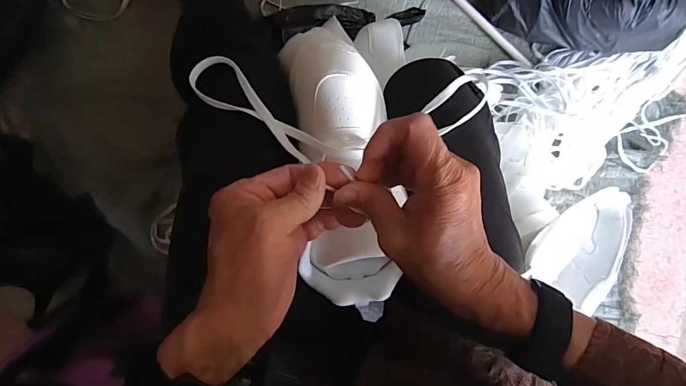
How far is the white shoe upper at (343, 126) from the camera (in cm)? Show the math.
Edges: (339, 23), (339, 306)
Actual size ≈ 27.8 cm
Apparent size = 306 - 23 = 283 px
Focal length ≈ 390 px
Distance from the camera = focal length * actual size / apparent size = 390 * 27.8 / 283 = 38.3 cm
